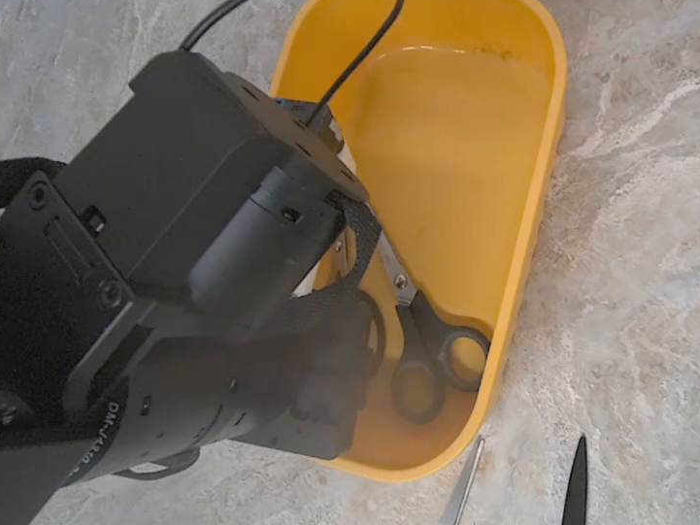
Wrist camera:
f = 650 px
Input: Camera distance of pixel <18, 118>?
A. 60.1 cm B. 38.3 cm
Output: A
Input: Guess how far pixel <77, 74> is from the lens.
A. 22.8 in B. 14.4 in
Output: A
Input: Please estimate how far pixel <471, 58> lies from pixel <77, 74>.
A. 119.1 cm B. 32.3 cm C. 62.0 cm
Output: B
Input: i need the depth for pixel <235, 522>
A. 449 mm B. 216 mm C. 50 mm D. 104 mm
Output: A
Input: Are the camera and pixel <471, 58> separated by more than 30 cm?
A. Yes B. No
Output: A
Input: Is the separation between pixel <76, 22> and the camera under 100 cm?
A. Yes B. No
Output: A
